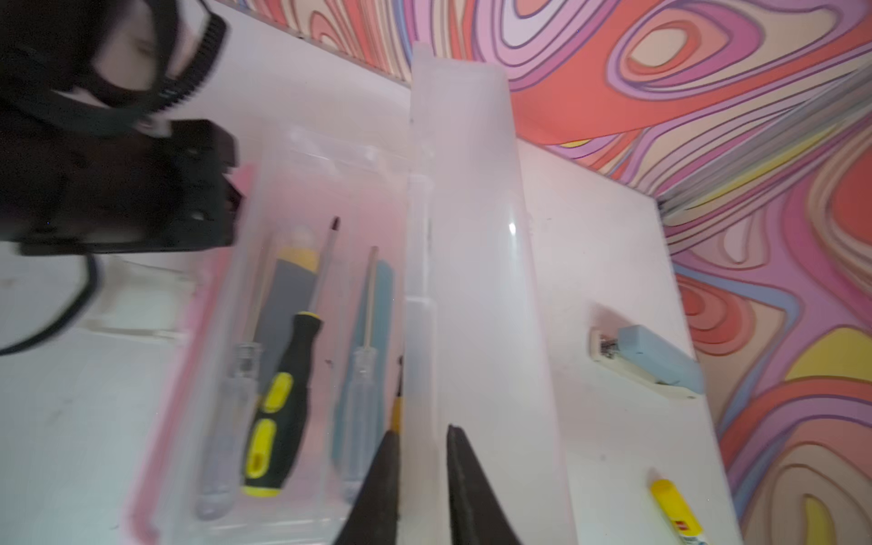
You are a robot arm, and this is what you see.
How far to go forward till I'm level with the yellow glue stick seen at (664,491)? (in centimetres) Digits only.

14.2

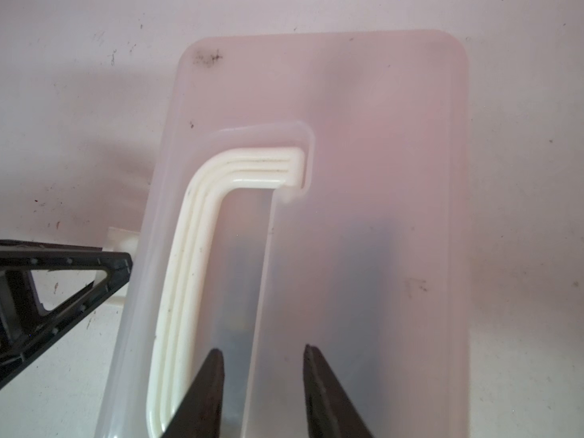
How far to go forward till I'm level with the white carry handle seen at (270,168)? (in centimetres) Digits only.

4.6

